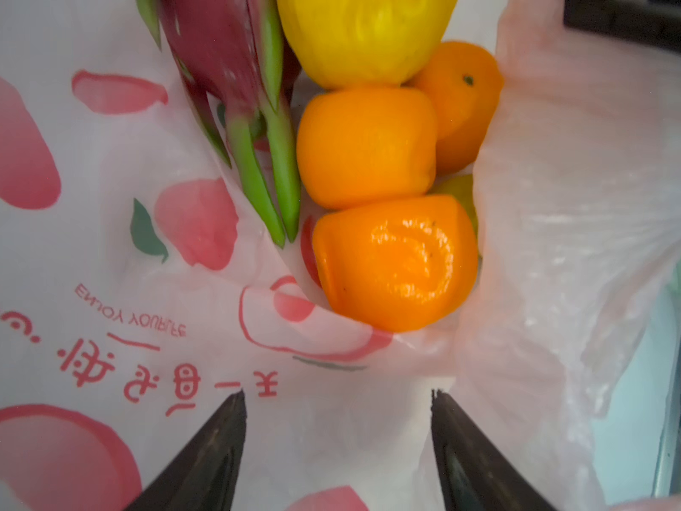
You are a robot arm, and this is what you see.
Need the left-right offset of the yellow fruit at (358, 40) wrt the fingertips. In mm, please. Use a full sentence. The side offset from the fingertips to the yellow fruit at (358, 40) works out to 7 mm right.
I'm trying to aim at the magenta dragon fruit at (218, 57) — tell me the sideways and up/down shift. In mm, please. Use a full sentence. Pointing the fingers straight at the magenta dragon fruit at (218, 57) calls for a shift of 56 mm left and 102 mm up.
